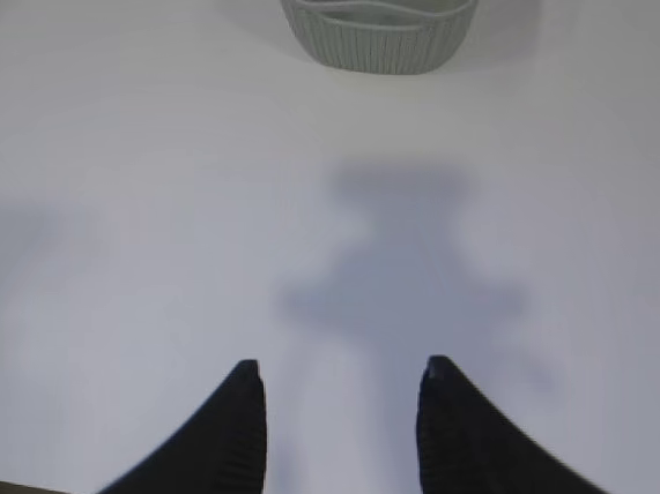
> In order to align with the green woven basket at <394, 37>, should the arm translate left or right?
right
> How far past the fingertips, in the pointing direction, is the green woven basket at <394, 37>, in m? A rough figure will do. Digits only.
0.34
